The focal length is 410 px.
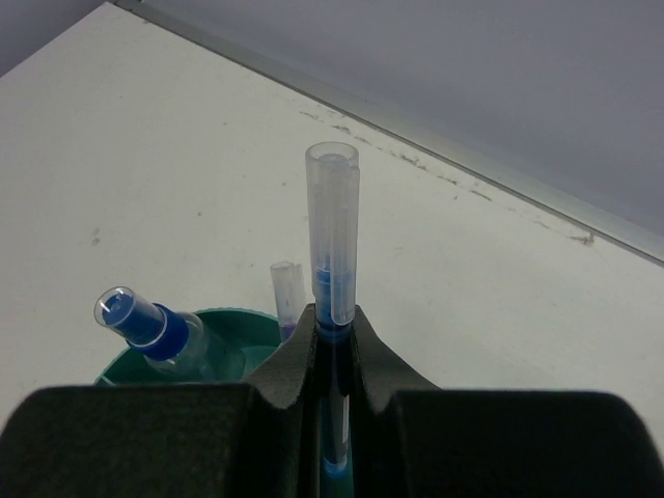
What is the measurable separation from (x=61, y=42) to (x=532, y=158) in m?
0.582

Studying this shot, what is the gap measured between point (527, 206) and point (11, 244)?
1.529 ft

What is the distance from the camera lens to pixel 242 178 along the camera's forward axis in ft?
1.254

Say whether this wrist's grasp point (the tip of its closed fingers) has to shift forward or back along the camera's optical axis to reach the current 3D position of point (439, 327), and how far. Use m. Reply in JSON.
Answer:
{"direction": "forward", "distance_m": 0.149}

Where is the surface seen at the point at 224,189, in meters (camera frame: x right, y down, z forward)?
(-0.107, -0.061, 0.379)

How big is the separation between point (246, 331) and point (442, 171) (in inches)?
8.91

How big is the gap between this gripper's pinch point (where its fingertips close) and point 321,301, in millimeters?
46

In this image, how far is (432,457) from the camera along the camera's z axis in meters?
0.031

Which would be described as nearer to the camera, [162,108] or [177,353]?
[177,353]

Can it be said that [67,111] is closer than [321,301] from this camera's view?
No

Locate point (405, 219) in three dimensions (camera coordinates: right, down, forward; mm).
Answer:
(54, -30, 343)

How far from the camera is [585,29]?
24.8cm

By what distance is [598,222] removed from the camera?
332mm

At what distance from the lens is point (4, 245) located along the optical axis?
0.379m

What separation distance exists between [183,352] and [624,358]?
0.280 metres

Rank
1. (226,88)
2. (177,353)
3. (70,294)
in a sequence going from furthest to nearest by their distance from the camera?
1. (226,88)
2. (70,294)
3. (177,353)

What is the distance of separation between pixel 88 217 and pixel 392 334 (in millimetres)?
304

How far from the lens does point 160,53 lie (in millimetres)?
485

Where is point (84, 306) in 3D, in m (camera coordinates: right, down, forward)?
(-0.215, 0.043, 0.339)

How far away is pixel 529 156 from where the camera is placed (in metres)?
0.350

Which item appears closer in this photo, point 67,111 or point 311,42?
point 311,42

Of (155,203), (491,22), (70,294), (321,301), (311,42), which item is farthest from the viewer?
(311,42)

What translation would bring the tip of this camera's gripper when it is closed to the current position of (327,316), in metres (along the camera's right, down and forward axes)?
(-0.002, -0.002, -0.042)

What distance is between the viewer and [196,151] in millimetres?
404

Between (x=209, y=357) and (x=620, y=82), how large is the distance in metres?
0.300

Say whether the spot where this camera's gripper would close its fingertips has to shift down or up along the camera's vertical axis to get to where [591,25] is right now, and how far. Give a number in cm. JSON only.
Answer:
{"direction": "up", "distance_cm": 15.7}

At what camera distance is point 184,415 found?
33 mm
